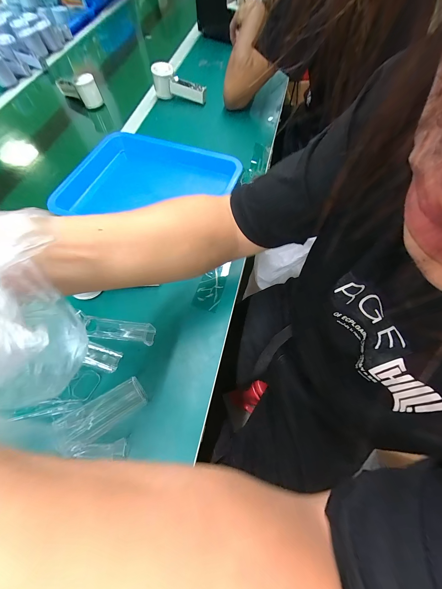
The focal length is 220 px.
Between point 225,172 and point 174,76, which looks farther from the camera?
point 174,76

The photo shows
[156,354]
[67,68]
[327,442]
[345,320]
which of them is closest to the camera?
[345,320]

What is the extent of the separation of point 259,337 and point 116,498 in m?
0.407

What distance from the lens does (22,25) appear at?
2.628 ft

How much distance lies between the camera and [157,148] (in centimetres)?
49.6

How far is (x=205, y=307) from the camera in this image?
0.369 meters

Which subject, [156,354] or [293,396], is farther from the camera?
[293,396]

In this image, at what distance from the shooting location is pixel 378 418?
368 millimetres

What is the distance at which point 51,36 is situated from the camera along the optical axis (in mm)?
794

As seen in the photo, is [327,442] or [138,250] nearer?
[138,250]

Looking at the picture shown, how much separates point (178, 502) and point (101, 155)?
0.614 meters

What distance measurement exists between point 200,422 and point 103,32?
1430 mm

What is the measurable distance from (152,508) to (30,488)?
0.055m

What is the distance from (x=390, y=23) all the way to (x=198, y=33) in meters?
0.596

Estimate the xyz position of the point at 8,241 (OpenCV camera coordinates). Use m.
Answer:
(-0.117, -0.029, 0.122)

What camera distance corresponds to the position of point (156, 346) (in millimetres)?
340

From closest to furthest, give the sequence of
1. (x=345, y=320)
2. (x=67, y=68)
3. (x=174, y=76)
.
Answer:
(x=345, y=320), (x=174, y=76), (x=67, y=68)

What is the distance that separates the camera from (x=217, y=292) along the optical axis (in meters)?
0.380

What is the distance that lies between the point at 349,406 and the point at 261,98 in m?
0.733

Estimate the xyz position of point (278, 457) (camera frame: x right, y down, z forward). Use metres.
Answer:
(0.097, 0.277, 0.376)

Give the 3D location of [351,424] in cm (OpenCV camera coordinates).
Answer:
(22.3, 22.3, 37.9)

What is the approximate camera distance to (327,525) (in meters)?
0.145

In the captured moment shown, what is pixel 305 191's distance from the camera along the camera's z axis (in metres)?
0.225
